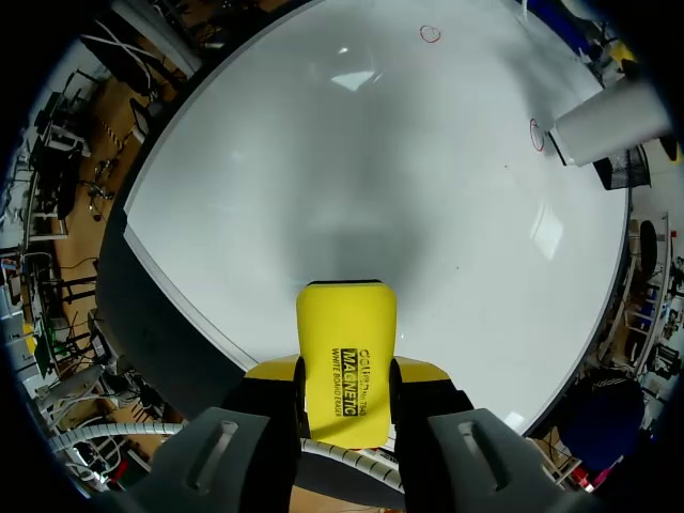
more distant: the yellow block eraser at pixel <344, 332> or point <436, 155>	Point <436, 155>.
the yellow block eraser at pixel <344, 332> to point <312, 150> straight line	12.9 centimeters.
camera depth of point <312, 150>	15.1 centimeters.
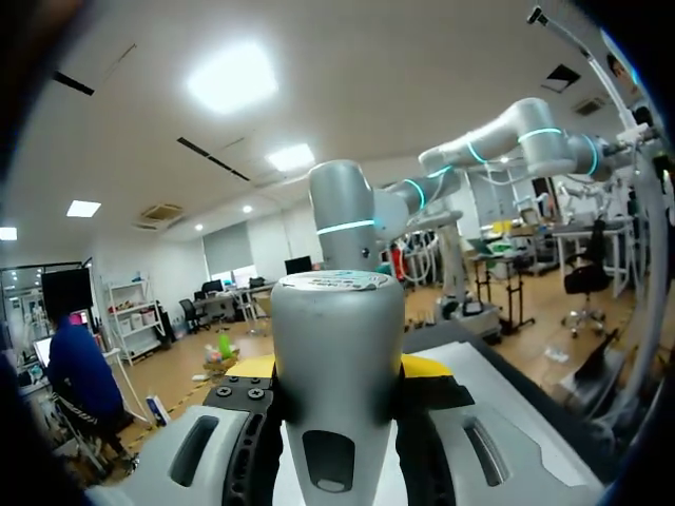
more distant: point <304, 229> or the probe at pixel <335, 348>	Point <304, 229>.
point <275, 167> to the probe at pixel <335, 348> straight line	358.5 centimeters.
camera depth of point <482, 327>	161.2 centimeters.
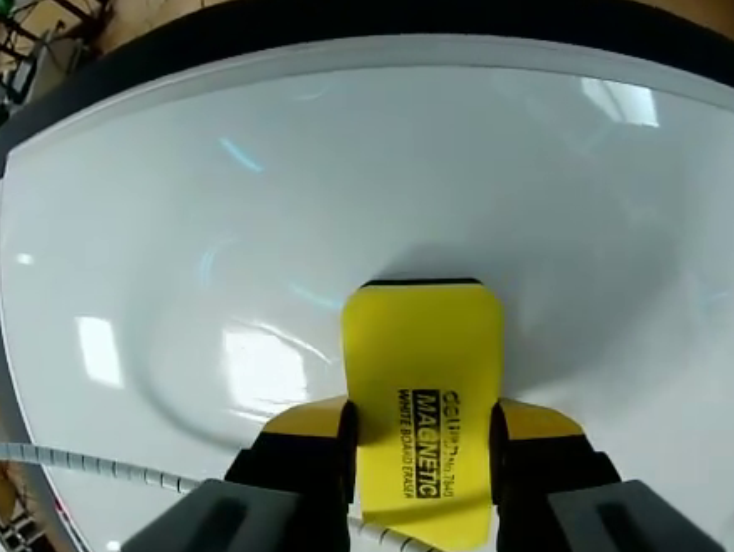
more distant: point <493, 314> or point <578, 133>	Point <578, 133>.
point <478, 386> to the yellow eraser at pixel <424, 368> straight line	1.7 centimeters.
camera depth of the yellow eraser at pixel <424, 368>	9.7 centimeters.
